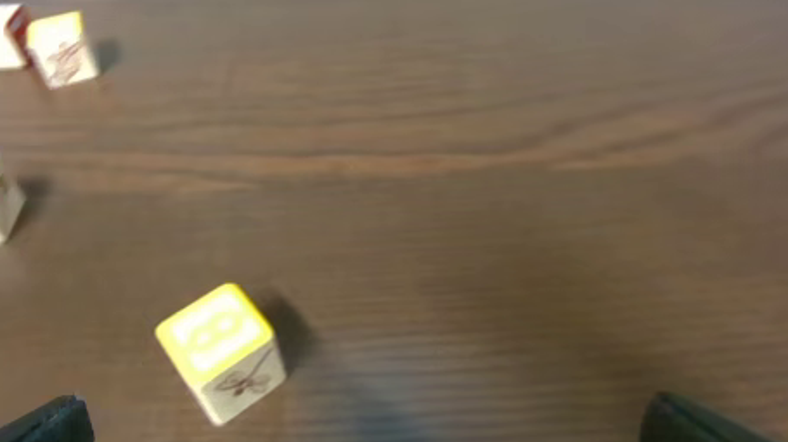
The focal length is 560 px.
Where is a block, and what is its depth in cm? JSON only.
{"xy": [215, 338], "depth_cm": 18.2}
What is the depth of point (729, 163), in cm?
26.7
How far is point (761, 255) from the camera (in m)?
0.230
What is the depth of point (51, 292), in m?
0.238
